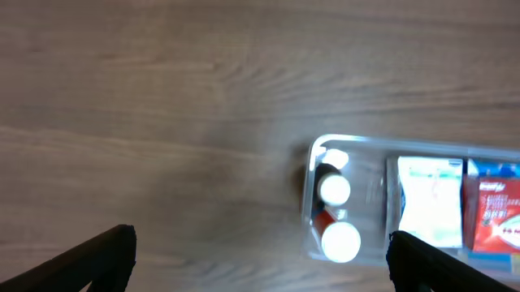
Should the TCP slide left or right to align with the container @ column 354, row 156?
Right for the container @ column 354, row 156.

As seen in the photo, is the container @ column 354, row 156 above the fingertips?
Yes.

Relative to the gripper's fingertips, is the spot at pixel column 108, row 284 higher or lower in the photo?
The spot at pixel column 108, row 284 is lower in the photo.

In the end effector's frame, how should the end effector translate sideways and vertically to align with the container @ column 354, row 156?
It's 132 mm to the right and 104 mm down in the gripper's frame.

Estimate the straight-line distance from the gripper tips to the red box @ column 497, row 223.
The red box @ column 497, row 223 is 344 mm away.

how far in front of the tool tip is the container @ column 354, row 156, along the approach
257 mm along the approach axis.

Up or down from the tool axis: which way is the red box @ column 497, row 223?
In the tool frame, pointing straight at the red box @ column 497, row 223 requires the gripper to move down.

